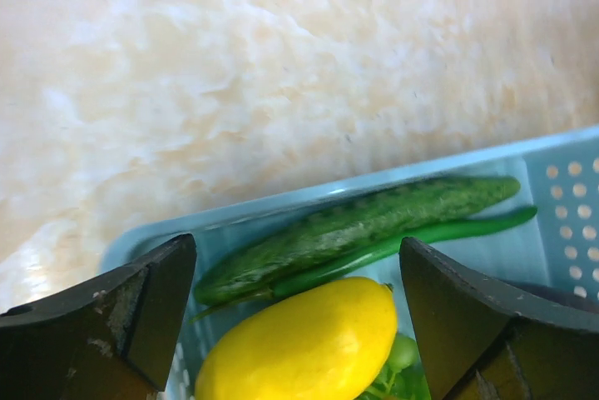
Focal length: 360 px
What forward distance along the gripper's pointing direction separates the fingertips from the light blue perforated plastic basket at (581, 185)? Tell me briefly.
80 mm from the fingertips.

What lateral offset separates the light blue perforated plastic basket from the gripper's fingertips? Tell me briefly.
Best guess: 192 mm to the right.

